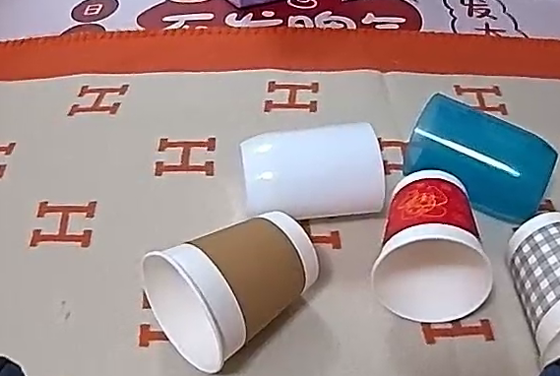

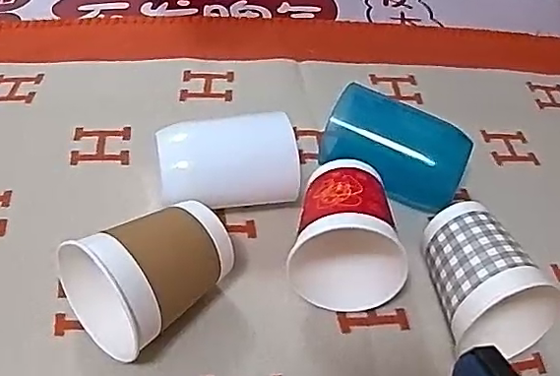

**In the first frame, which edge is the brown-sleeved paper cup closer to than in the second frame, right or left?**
Right

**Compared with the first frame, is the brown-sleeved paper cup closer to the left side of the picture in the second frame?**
Yes

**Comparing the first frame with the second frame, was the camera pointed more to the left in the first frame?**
Yes

